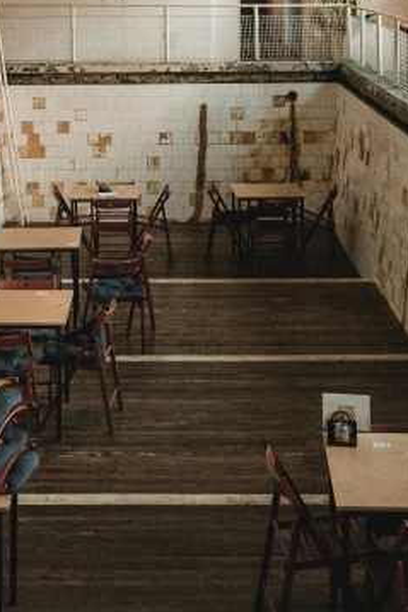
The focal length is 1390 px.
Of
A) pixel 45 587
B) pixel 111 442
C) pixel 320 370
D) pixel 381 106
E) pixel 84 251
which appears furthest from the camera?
pixel 84 251

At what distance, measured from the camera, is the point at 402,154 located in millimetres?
11898

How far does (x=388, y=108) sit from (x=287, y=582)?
25.7ft

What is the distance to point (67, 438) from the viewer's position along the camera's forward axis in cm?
848

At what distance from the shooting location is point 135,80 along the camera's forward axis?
16.9 meters

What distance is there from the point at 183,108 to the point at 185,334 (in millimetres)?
6302

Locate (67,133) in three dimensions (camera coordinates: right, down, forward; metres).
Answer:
(-1.68, -2.12, 17.05)

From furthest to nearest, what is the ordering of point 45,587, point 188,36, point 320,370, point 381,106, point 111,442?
point 188,36, point 381,106, point 320,370, point 111,442, point 45,587

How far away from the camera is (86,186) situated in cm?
1403

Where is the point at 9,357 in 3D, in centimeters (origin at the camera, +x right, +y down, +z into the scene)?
(-120, 31, 856)

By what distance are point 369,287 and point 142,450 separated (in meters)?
5.41

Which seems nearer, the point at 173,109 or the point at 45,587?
the point at 45,587

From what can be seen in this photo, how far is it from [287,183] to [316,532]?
1040cm

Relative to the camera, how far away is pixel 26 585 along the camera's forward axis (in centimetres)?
637

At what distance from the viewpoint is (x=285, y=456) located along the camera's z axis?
26.8ft

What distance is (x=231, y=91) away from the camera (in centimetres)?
1695

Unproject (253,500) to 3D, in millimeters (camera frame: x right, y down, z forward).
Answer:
(260, 1025, 7380)

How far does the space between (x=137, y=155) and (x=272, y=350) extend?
22.5ft

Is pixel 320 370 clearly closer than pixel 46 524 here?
No

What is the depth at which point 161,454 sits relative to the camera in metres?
8.18

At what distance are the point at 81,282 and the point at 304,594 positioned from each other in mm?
7216

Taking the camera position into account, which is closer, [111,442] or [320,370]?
[111,442]

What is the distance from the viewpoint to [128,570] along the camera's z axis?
6509 mm
